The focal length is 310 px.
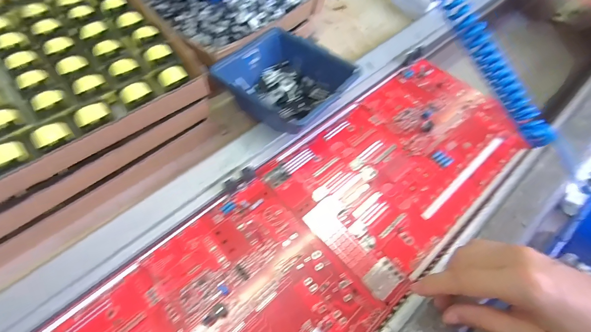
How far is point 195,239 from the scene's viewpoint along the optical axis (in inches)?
12.30

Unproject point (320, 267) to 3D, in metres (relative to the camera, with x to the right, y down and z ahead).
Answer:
(0.024, 0.099, 0.299)

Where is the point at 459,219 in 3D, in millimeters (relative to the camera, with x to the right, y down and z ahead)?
(176, 57, 328)

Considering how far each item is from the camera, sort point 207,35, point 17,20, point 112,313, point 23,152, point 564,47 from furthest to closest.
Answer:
1. point 564,47
2. point 207,35
3. point 17,20
4. point 112,313
5. point 23,152

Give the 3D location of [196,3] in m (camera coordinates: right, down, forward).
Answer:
(-0.134, -0.219, 0.412)

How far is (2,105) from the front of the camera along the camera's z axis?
0.851 feet

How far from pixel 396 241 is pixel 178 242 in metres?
0.22

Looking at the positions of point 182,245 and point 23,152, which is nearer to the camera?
point 23,152

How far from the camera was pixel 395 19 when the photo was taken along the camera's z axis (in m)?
0.54

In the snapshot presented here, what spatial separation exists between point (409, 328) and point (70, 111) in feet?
1.13

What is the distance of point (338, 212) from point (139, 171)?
225 mm

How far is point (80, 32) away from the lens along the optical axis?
12.08 inches

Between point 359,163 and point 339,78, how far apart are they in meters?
0.11

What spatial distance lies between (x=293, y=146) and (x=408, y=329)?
0.22 metres

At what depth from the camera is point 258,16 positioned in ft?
1.34

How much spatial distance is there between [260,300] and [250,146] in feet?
0.55

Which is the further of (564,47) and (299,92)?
(564,47)

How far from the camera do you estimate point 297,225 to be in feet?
1.06

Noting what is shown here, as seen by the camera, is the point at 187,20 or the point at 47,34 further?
the point at 187,20

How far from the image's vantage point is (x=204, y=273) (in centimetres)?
29.5

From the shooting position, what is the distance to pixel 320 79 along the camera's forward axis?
393mm

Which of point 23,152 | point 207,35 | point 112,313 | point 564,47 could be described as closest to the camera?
point 23,152

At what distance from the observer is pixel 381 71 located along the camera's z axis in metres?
0.44
